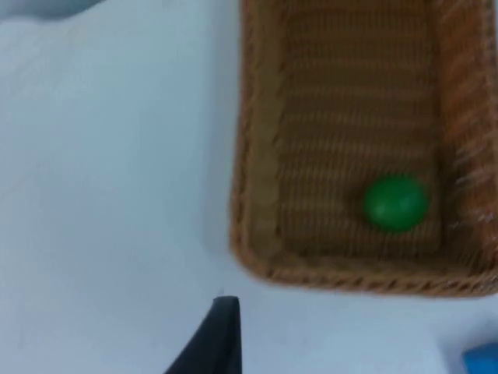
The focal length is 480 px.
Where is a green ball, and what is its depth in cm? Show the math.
Position in the image: (394, 200)
Edge pixels: (362, 204), (429, 204)
Size in the image = 429 - 362 = 67 px
Physical size ≈ 4.6 cm
Distance = focal length × physical size / size in the image = 480 × 4.6 / 67 = 33.0 cm
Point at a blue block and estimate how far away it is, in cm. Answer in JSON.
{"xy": [481, 358], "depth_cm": 34.6}
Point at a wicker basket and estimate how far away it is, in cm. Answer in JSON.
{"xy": [363, 89], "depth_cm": 39.1}
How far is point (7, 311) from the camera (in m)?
0.365
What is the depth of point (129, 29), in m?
0.424
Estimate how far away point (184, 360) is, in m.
0.079
